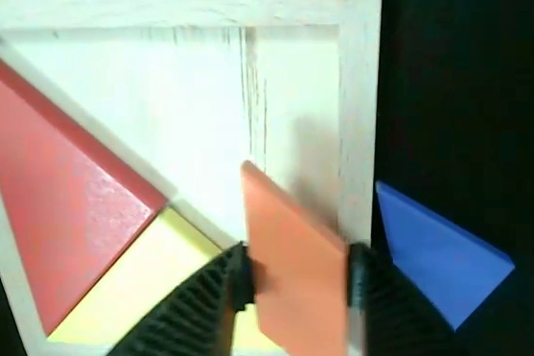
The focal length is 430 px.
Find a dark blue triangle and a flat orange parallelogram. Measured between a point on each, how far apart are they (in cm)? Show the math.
Dark blue triangle: pixel (430, 251), depth: about 13.1 cm
Flat orange parallelogram: pixel (296, 285), depth: about 12.3 cm
Difference in the image plane: about 4.1 cm
Depth difference = 13.1 - 12.3 = 0.8 cm
Total distance = sqrt(difference in the image plane^2 + depth difference^2) = sqrt(4.1^2 + 0.8^2) = 4.2 cm
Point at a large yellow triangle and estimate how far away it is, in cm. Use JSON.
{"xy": [149, 285], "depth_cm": 14.6}
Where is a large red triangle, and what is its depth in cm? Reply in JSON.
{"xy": [61, 199], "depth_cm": 13.3}
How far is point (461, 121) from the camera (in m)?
0.121
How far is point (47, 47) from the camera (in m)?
0.119
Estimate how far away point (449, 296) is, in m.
0.136
